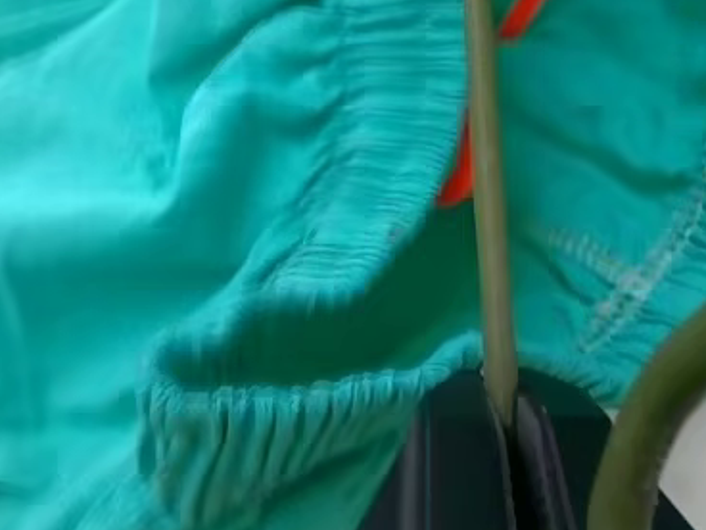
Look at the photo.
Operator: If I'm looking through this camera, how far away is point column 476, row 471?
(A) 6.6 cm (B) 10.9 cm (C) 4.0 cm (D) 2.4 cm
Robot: A
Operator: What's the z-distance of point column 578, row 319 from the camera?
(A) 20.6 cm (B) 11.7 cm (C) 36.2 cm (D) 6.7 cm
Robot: B
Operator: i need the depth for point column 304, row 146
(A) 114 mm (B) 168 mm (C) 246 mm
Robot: A
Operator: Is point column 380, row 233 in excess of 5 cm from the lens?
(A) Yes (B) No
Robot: A
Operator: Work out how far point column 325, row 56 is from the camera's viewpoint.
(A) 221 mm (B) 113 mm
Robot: B
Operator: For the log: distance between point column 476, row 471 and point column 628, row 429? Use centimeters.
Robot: 1.6 cm
